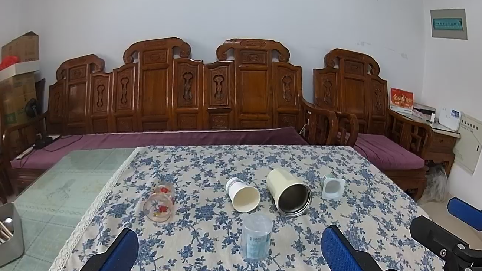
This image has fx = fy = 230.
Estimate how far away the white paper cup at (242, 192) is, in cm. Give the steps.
Actual size ≈ 6.5 cm
Edge pixels: (234, 208), (247, 184)
Size in pixels = √((247 - 234)² + (208 - 184)²) = 27 px
Depth = focal length × actual size / size in pixels = 230 × 6.5 / 27 = 55.4 cm
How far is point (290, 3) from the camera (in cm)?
135.0
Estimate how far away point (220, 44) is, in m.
1.483
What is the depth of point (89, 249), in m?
0.405
